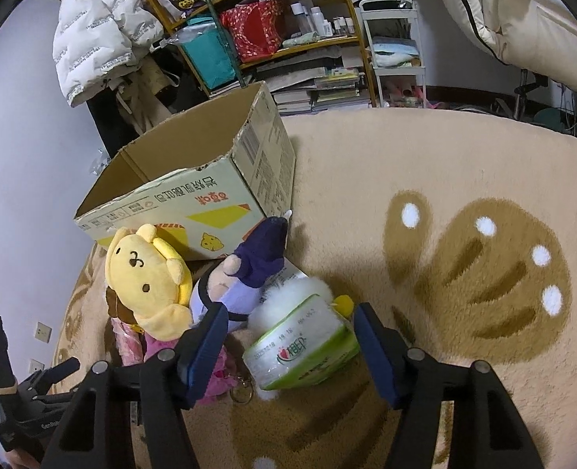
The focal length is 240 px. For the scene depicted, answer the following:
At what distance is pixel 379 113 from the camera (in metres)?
0.319

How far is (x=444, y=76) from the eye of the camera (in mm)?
835

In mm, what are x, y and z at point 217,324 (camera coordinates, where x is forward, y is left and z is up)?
(94, 30, -38)

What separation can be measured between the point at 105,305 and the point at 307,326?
0.341 meters

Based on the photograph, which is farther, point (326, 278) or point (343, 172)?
point (343, 172)

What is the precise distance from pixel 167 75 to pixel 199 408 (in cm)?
122.1

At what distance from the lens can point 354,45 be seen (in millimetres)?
700

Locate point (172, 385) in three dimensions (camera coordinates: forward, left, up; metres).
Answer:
(0.059, 0.036, -0.047)

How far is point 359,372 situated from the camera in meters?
0.151

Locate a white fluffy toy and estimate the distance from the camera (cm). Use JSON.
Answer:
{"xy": [292, 297], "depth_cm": 15.0}

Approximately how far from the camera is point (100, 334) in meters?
0.254

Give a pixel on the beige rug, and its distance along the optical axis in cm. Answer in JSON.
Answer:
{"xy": [468, 171], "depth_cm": 20.7}

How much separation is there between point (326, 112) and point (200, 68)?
742 mm

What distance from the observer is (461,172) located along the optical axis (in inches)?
8.28

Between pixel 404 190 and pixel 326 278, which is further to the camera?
pixel 404 190

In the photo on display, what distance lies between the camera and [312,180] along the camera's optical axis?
0.273 m

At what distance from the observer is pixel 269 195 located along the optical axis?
0.191 m

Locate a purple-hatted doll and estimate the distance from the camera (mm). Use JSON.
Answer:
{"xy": [252, 266], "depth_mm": 156}

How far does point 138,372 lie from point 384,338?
0.088 meters

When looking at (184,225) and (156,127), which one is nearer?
(184,225)

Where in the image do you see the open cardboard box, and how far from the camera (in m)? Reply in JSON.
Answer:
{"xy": [198, 188], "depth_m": 0.159}

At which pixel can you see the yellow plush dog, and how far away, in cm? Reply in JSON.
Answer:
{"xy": [147, 281], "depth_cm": 15.7}
